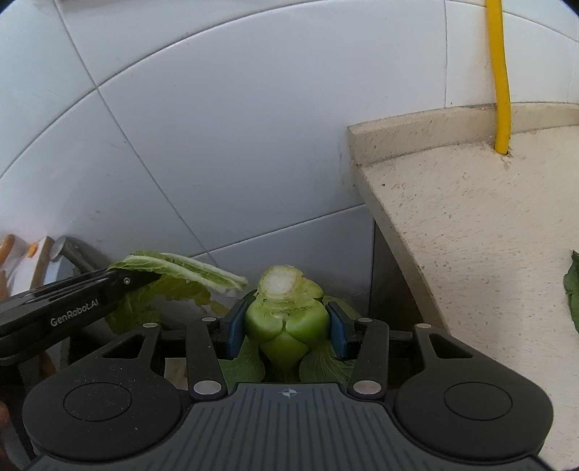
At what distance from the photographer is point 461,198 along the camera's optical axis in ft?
0.716

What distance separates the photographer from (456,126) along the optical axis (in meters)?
0.247

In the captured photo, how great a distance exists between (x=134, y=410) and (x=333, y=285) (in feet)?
1.504

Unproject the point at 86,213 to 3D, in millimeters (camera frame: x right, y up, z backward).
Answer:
(-248, 38, -262)

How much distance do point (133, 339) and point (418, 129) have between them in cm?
29.8

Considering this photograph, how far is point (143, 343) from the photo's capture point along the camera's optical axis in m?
0.073

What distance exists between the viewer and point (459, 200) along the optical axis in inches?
8.58

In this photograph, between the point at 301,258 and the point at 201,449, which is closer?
the point at 201,449

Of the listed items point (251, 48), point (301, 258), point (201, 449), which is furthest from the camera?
point (301, 258)

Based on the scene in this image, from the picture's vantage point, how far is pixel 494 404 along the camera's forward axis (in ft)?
0.136

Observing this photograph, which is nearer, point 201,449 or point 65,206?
point 201,449

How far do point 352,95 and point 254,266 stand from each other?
0.892ft

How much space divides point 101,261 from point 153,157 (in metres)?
0.199

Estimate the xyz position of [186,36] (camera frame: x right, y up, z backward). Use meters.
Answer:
(-0.082, 0.166, -0.157)

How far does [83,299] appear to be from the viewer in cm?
11.3

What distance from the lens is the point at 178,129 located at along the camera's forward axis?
0.221 meters

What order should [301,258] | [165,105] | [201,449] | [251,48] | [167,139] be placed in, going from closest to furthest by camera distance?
[201,449] → [251,48] → [165,105] → [167,139] → [301,258]

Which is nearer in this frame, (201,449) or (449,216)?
(201,449)

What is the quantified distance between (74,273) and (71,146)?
0.538ft

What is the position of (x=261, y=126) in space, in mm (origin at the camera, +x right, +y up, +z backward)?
(-27, 112, -239)

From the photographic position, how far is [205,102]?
0.682 feet

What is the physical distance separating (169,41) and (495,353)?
0.337m

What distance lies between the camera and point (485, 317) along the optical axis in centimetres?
15.3
